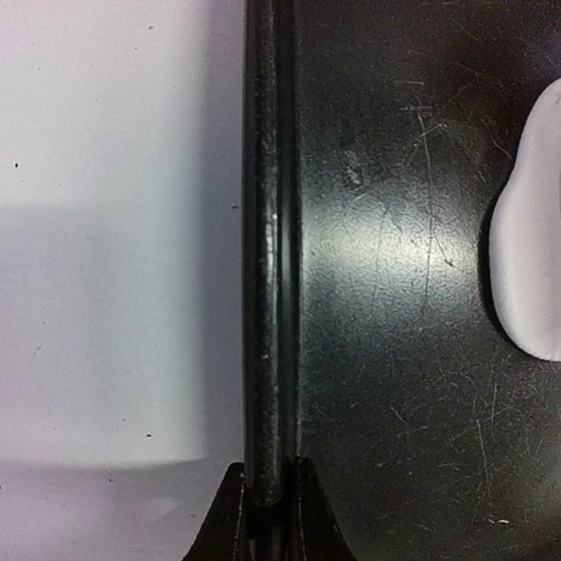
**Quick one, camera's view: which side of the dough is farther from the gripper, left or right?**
right

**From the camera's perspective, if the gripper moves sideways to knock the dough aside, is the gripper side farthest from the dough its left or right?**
left

